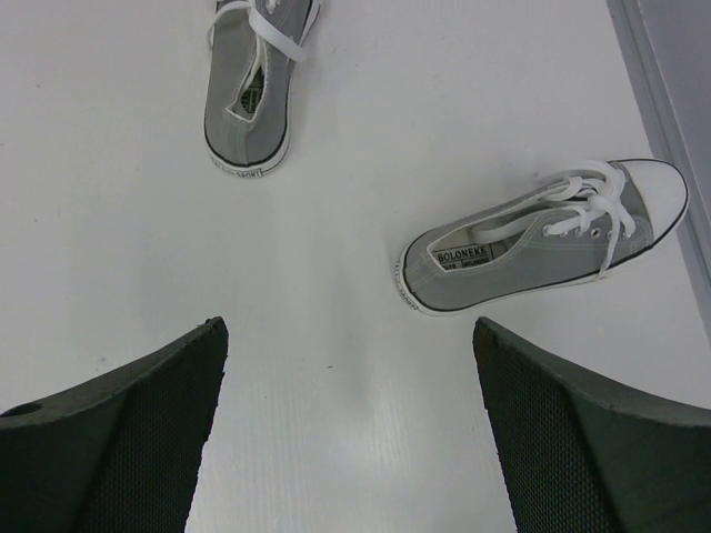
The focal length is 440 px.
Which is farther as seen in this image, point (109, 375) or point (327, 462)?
point (327, 462)

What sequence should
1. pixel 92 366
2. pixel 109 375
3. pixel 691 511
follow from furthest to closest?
1. pixel 92 366
2. pixel 109 375
3. pixel 691 511

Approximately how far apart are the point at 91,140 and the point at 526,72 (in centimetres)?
38.6

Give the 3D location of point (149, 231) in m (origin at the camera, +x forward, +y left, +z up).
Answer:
(0.332, 0.157, 0.028)

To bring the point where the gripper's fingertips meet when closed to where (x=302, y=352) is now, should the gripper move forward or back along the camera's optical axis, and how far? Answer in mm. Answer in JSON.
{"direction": "forward", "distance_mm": 174}

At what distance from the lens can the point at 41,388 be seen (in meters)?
0.299

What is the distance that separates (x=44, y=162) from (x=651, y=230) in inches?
18.78

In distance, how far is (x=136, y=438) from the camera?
87 millimetres

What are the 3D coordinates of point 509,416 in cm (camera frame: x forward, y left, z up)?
(11.4, -4.1, -3.9)

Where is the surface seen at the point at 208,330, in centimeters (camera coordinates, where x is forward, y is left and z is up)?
(13.3, 4.4, -1.9)

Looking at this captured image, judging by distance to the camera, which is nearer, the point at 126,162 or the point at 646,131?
the point at 126,162

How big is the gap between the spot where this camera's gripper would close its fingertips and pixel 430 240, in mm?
153

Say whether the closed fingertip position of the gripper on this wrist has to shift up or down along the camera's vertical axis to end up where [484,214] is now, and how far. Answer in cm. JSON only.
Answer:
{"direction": "up", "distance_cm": 5.8}

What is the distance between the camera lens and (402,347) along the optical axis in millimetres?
332

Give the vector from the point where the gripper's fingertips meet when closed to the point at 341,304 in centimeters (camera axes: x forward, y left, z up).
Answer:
(18.6, 0.7, -0.8)

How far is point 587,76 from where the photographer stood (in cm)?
41.2

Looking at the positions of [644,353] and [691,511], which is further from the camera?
[644,353]

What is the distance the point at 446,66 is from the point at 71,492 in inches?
16.43

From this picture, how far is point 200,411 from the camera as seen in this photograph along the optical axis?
122mm

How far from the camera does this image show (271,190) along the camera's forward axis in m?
0.350

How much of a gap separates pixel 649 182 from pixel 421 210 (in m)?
0.180

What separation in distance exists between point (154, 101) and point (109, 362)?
0.697 feet

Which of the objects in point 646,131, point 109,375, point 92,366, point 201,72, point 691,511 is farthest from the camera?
point 646,131

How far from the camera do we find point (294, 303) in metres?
0.331

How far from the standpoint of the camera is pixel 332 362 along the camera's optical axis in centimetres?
32.4

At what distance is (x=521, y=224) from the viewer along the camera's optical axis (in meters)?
0.304

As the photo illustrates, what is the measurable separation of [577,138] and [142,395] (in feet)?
1.376
